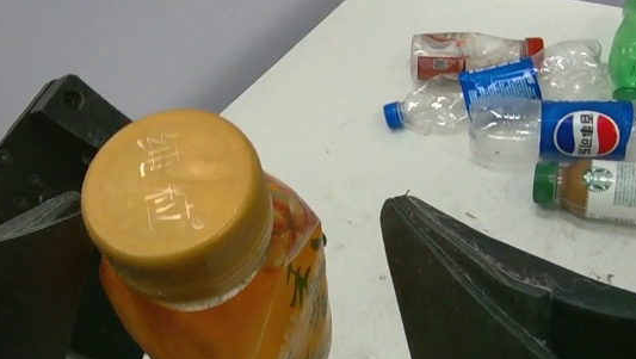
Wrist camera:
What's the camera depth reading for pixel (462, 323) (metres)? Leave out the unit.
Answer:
0.103
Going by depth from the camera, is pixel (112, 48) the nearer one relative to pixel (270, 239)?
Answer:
no
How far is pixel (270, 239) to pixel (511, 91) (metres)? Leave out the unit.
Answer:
0.523
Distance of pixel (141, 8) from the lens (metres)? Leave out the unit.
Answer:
0.646
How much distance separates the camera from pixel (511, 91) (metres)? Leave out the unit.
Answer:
0.582
